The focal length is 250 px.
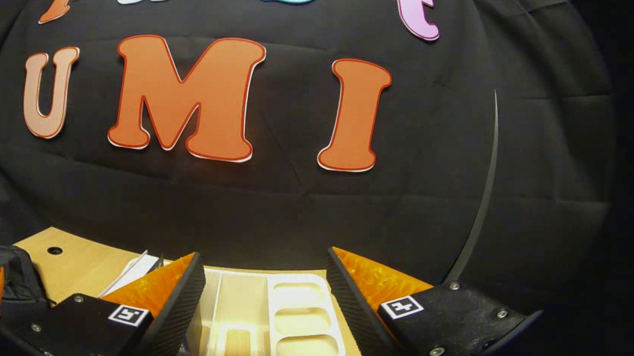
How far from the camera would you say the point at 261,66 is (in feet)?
1.518

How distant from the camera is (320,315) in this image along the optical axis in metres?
0.311

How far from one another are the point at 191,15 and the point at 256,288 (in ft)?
2.241

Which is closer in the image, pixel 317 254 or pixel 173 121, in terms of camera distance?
pixel 173 121

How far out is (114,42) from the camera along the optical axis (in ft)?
1.128

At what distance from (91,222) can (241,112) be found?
594 mm

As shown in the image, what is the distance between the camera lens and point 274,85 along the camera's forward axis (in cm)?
48.3

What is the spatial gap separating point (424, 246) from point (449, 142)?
0.386 meters

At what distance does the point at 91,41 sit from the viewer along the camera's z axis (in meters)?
0.316

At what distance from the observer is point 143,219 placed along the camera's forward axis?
0.512 m

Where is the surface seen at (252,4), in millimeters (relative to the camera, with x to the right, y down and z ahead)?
(-124, -469, 423)

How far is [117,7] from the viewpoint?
1.035ft

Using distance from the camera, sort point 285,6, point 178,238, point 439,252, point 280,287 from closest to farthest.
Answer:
point 280,287, point 285,6, point 178,238, point 439,252

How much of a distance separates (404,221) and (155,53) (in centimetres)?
83.5

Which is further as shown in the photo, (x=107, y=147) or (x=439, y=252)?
(x=439, y=252)

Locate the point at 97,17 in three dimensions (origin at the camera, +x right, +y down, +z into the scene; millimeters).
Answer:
(-565, -490, 299)

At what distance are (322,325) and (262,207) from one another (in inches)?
14.07

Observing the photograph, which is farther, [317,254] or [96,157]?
[317,254]

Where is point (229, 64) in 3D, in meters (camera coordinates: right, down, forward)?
(-0.178, -0.276, 0.440)

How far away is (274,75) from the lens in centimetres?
47.6

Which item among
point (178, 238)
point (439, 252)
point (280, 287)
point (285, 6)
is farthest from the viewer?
point (439, 252)

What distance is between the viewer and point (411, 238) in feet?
2.364

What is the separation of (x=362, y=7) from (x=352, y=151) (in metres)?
0.446
